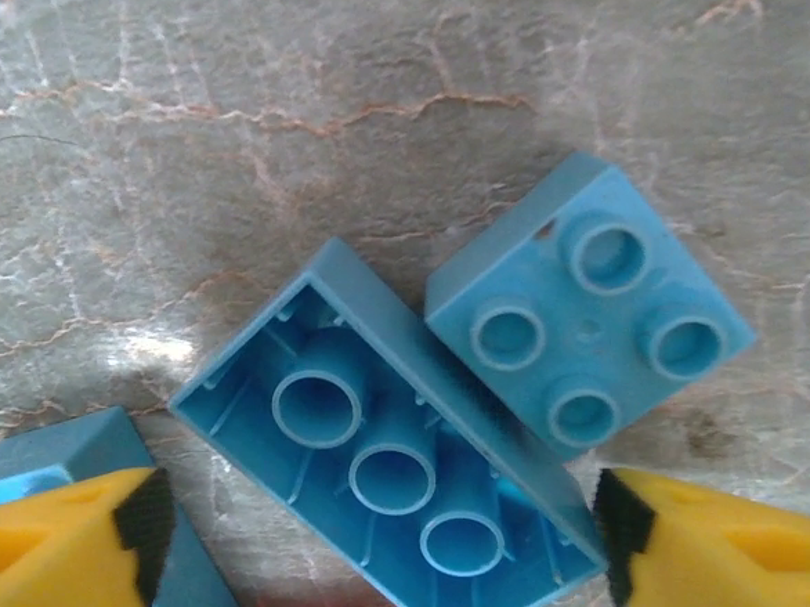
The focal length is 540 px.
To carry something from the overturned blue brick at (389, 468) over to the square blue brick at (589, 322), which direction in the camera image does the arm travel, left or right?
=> right
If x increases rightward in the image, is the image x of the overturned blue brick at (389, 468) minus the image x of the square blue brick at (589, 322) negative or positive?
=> negative
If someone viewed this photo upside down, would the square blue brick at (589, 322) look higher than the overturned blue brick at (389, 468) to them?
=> no
